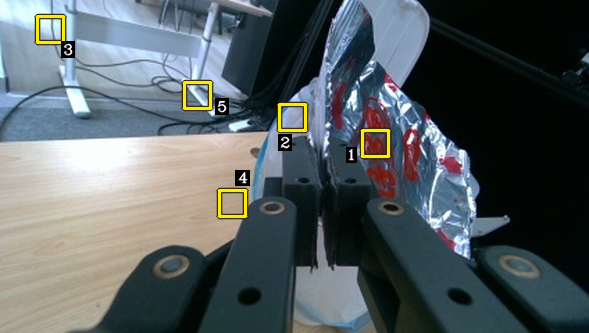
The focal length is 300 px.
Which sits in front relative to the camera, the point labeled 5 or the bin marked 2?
bin marked 2

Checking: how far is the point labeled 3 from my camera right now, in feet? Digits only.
6.7

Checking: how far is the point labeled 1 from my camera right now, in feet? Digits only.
0.5

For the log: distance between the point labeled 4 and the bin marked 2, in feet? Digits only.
0.8

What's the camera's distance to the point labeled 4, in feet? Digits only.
1.7

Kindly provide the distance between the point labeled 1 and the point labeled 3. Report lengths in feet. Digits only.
8.9

